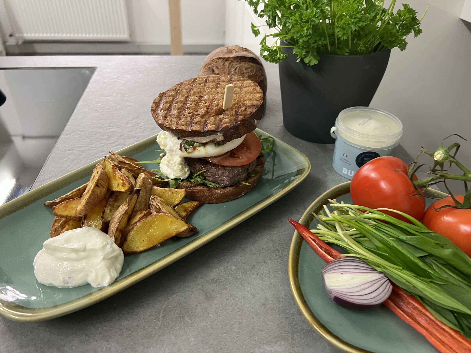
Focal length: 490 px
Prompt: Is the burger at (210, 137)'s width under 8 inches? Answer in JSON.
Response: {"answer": true}

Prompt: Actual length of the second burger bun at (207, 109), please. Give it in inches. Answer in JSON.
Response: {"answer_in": 4.4}

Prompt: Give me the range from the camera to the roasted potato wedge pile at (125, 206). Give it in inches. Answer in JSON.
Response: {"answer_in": 17.7}

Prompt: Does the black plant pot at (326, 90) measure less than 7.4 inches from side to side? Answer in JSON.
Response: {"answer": true}

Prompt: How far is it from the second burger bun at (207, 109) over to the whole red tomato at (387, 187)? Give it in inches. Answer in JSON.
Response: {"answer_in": 7.5}

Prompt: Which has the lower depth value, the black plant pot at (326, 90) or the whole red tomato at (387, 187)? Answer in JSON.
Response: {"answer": "whole red tomato"}

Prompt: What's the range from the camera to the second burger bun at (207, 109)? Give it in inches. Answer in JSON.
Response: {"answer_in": 19.5}

